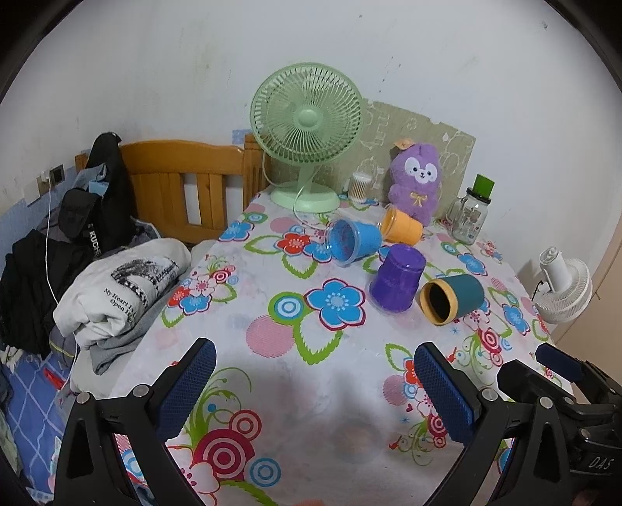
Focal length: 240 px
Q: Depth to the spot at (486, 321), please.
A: 323 millimeters
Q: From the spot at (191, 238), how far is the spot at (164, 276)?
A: 363 millimeters
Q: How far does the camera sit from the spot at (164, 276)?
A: 463 millimeters
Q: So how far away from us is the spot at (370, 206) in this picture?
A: 616 millimeters
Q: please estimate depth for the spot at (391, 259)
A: 288 millimeters
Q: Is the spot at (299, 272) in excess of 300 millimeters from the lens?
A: Yes
